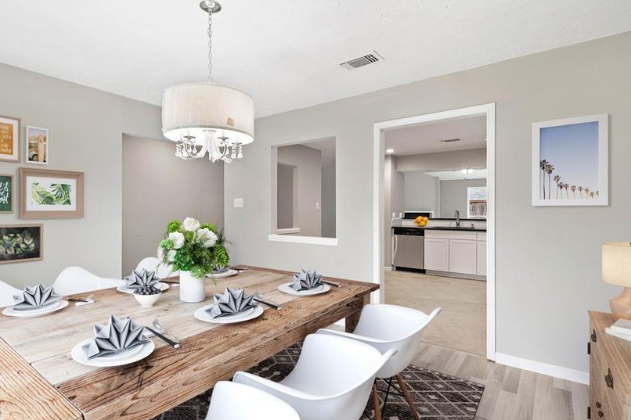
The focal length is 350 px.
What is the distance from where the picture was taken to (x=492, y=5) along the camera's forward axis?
217 centimetres

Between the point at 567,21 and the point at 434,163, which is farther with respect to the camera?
the point at 434,163

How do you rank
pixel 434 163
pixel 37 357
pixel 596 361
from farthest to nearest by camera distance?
pixel 434 163 → pixel 596 361 → pixel 37 357

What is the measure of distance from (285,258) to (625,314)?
10.3 feet

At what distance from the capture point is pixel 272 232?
177 inches

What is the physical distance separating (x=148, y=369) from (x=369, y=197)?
288 cm

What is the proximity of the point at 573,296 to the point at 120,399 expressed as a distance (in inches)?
120

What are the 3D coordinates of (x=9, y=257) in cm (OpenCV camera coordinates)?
(-261, 41, 280)

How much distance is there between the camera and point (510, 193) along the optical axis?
9.80 feet

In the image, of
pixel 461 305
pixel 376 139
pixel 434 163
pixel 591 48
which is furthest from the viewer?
pixel 434 163

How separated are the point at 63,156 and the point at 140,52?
135cm

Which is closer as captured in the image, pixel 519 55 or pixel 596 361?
pixel 596 361

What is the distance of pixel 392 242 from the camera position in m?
7.62

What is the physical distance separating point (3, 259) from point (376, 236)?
3382 mm

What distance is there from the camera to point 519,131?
2.94 meters

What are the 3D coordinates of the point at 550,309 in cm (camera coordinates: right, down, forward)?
(180, 77, 284)

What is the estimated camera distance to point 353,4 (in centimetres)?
210

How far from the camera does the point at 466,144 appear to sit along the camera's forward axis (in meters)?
6.67

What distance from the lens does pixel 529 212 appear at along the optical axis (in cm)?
291

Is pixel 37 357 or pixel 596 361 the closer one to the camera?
pixel 37 357

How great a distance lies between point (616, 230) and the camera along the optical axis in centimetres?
262

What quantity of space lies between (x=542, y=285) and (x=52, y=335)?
3220 mm

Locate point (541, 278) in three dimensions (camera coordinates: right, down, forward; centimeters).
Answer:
(176, 53, 288)
